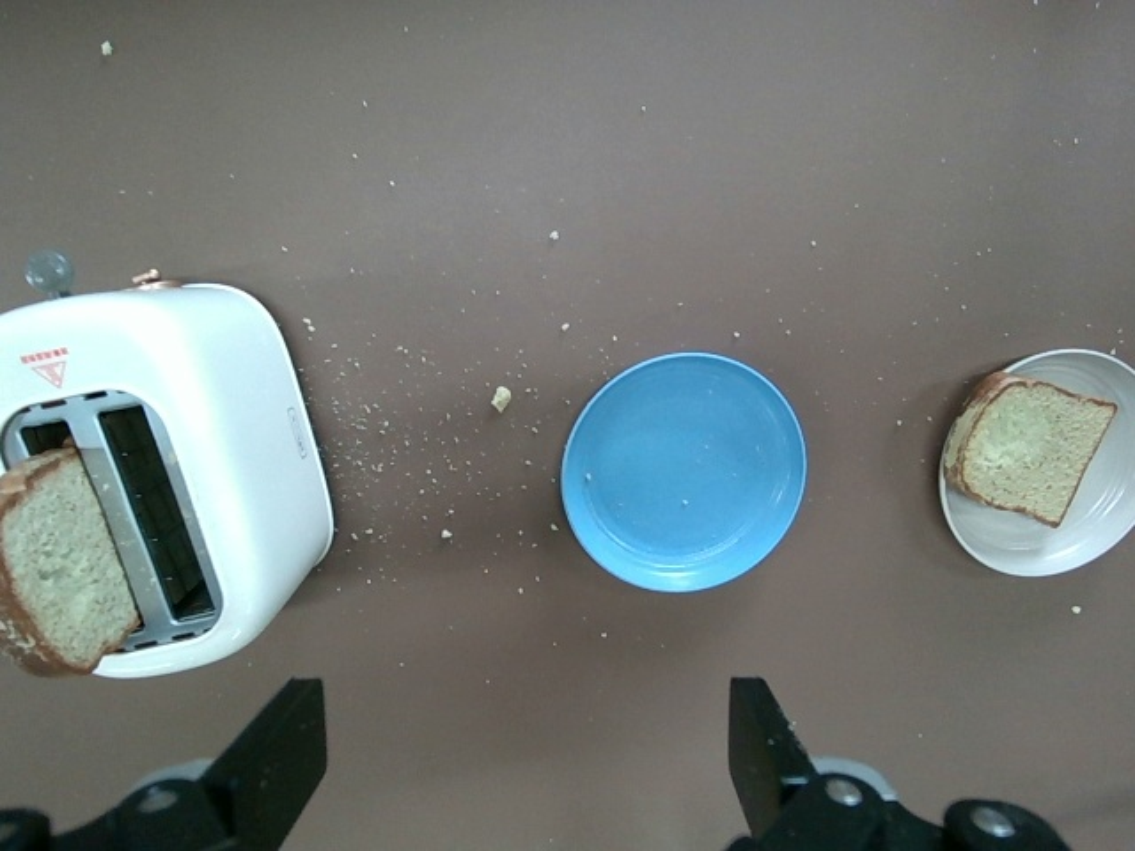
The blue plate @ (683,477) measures 20 cm across.
